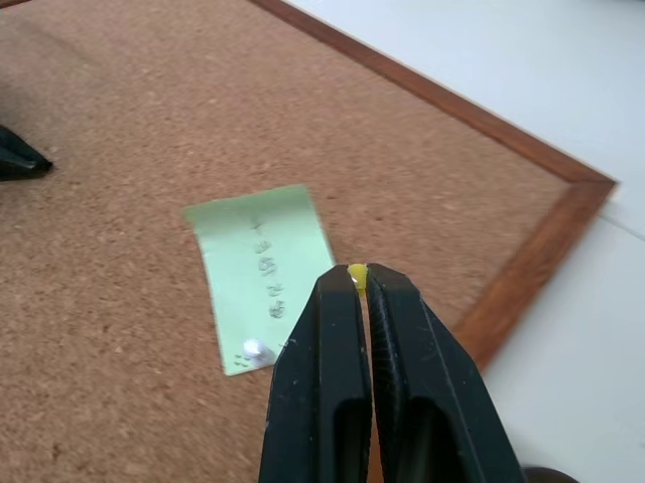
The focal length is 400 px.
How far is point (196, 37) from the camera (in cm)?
26.6
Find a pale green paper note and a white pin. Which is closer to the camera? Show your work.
Pale green paper note: pixel (263, 240), depth ~ 17.3 cm
White pin: pixel (260, 356), depth ~ 14.2 cm
Comparison: 14.2 < 17.3
Closer: white pin
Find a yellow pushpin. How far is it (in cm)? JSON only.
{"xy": [361, 274], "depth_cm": 10.4}
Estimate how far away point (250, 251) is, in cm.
17.0
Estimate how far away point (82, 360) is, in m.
0.140
